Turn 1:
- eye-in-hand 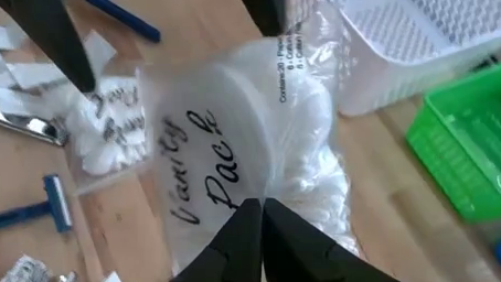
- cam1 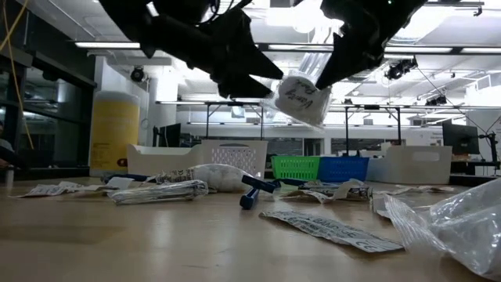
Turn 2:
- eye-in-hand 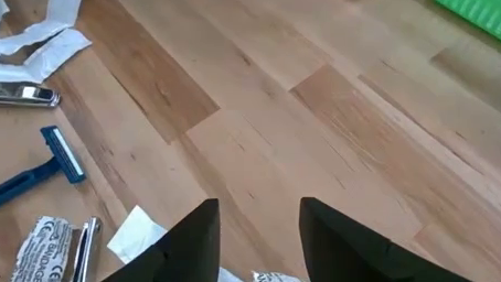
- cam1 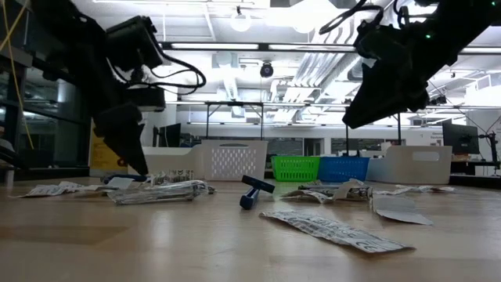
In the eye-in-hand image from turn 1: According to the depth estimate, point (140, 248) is 242 millimeters from the camera.
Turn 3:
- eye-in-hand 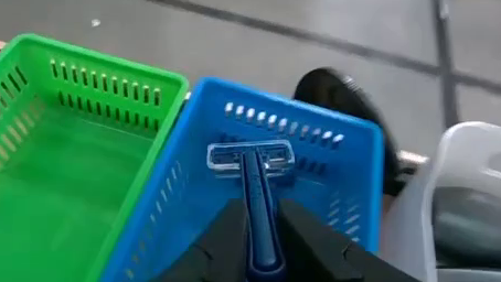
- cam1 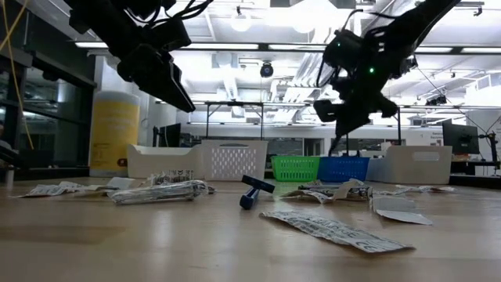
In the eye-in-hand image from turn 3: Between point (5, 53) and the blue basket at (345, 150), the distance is 212 millimeters.
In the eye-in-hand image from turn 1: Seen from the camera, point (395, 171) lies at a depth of 315 millimeters.
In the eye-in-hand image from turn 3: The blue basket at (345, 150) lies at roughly 224 millimeters from the camera.
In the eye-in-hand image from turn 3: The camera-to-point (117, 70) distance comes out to 213 millimeters.
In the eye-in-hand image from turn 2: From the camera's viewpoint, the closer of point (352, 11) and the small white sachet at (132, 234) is the small white sachet at (132, 234).
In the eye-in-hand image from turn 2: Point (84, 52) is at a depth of 276 millimeters.
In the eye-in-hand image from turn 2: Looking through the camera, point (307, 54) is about 266 millimeters away.
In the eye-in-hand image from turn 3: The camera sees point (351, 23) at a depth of 1800 millimeters.
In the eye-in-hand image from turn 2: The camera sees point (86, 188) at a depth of 217 millimeters.
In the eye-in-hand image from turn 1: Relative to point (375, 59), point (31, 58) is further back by 39 millimeters.
